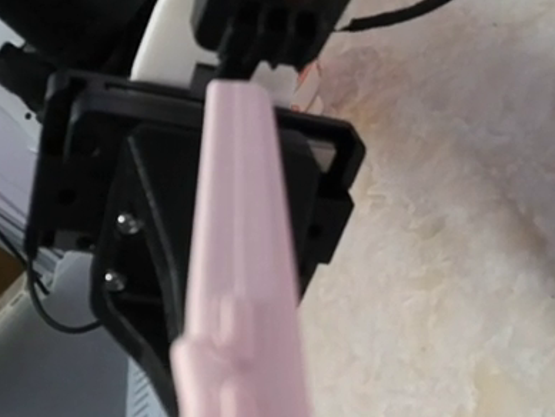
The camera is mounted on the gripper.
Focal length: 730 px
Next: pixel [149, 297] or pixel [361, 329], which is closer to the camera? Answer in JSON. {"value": "pixel [149, 297]"}
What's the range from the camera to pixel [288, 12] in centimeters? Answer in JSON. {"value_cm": 17.8}
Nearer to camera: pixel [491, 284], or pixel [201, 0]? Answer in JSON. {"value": "pixel [201, 0]"}
